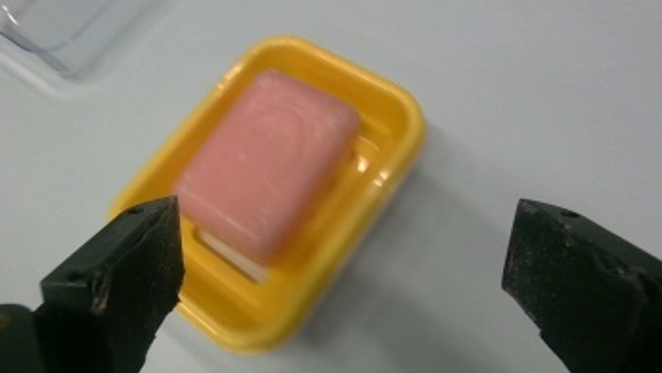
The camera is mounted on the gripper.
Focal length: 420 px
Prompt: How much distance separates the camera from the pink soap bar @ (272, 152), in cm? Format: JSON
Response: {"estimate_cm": 16.8}

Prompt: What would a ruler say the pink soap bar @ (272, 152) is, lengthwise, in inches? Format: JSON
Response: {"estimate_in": 2.9}

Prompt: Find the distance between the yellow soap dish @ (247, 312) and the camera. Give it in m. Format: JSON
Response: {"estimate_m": 0.172}

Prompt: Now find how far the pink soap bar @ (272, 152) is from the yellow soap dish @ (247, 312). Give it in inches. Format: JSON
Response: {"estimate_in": 2.6}

